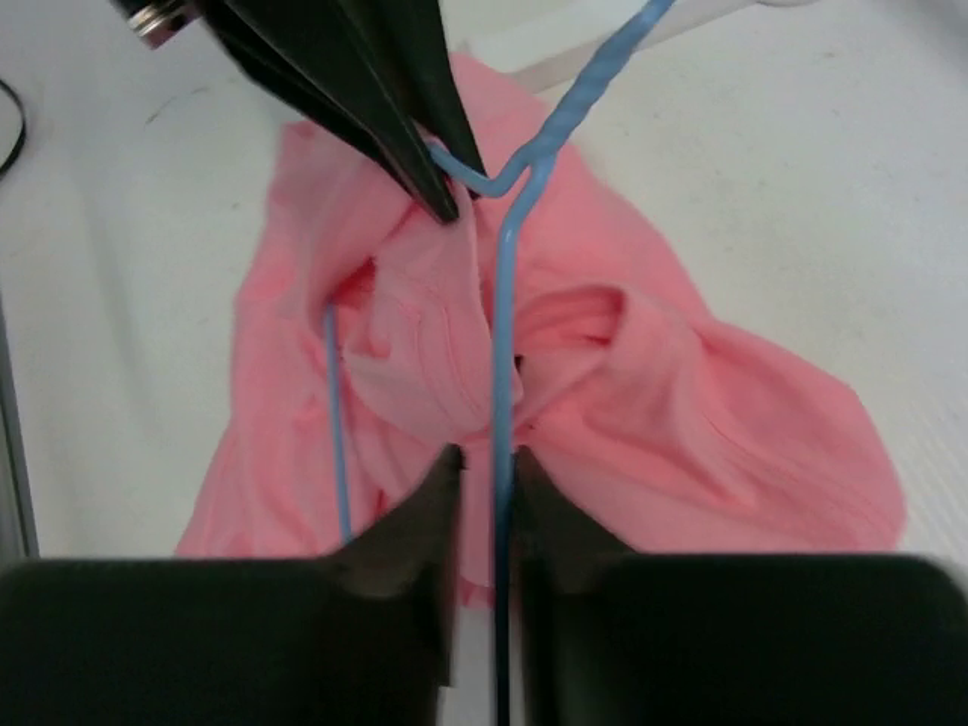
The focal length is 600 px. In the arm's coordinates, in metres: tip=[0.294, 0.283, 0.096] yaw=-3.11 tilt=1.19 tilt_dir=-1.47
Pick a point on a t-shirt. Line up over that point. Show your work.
T-shirt: pixel (726, 439)
Spot straight below the gripper: (529, 508)
Error right in the image ≈ 0.077 m
Error up in the image ≈ 0.020 m
Image right, in the arm's axes = (cos(yaw), sin(yaw)) = (cos(-3.11), sin(-3.11)) = (-1.000, -0.032)
Image up, in the arm's axes = (-sin(yaw), cos(yaw)) = (0.032, -1.000)
Move = error right · image right + error up · image up = 0.077 · (-1.000, -0.032) + 0.020 · (0.032, -1.000) = (-0.076, -0.022) m
Target = tip + move = (0.294, 0.283) + (-0.076, -0.022) = (0.218, 0.261) m
Distance to move = √((-0.076)² + (-0.022)²) = 0.079 m
Lined up already (within 0.02 m)? 0.079 ≥ 0.02, so no
